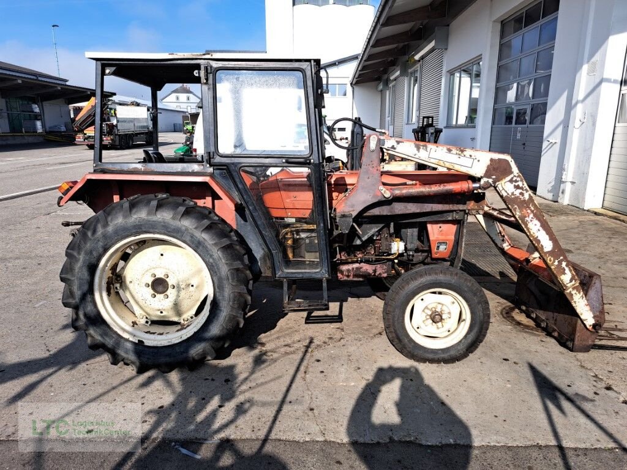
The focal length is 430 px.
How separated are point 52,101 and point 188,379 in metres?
42.7

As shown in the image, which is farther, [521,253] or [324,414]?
[521,253]

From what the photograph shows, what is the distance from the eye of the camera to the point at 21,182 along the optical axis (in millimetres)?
12047

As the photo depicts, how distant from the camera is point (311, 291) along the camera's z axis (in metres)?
4.56

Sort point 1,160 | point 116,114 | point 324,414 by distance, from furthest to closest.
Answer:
point 1,160 > point 116,114 > point 324,414

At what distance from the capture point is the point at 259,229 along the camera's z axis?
125 inches

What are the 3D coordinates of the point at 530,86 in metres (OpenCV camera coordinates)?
(4.52, -3.09, 8.86)

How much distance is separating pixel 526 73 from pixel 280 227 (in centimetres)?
822

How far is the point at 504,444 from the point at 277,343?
176cm

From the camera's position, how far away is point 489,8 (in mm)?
10141

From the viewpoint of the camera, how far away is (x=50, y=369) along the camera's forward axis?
10.2 feet

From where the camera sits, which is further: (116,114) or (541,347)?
(116,114)

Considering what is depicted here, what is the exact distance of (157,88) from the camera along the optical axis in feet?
13.1

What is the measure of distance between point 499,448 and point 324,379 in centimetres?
114

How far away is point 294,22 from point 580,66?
84.8 ft

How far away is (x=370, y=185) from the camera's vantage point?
10.3 ft

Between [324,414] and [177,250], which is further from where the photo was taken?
[177,250]

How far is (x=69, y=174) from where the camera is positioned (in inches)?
554

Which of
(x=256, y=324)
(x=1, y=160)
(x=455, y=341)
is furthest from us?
(x=1, y=160)

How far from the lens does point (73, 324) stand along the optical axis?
9.75 ft

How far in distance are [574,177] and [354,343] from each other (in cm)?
622

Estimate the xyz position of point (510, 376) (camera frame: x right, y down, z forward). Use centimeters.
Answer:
(138, 99, 298)

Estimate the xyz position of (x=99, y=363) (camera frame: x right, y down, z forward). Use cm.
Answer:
(-160, 96, 319)
